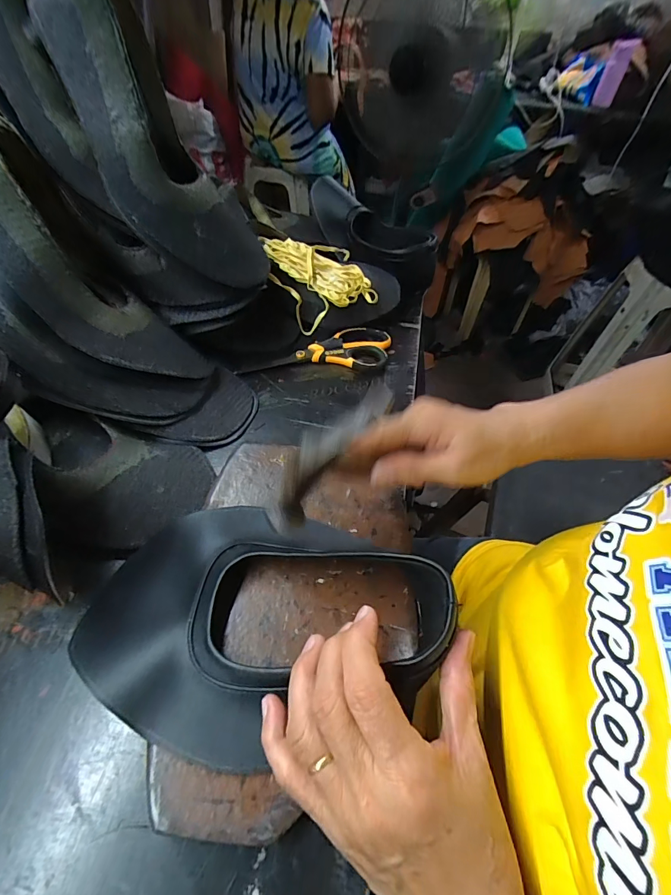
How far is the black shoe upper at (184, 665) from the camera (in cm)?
25.3
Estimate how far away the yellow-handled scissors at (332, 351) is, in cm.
50.1
